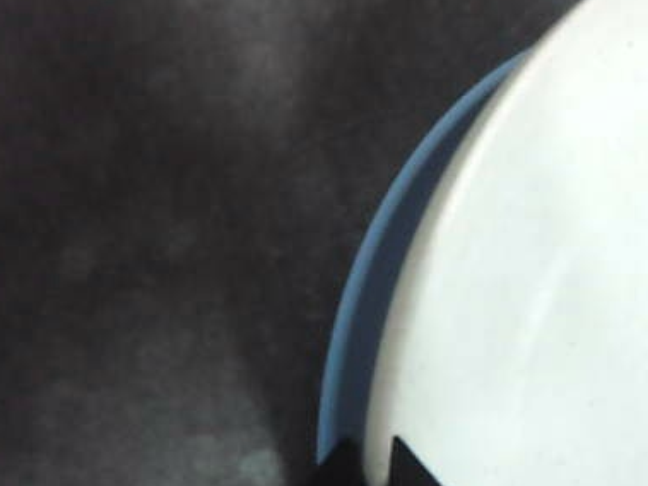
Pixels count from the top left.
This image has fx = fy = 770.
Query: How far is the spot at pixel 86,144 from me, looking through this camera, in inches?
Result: around 6 inches
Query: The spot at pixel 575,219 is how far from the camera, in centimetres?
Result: around 15 centimetres
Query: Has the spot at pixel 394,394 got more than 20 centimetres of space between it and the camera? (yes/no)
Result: no
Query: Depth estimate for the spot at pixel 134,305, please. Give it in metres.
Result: around 0.16 metres
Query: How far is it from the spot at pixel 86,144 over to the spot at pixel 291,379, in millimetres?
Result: around 65 millimetres
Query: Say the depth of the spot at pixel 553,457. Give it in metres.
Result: around 0.15 metres
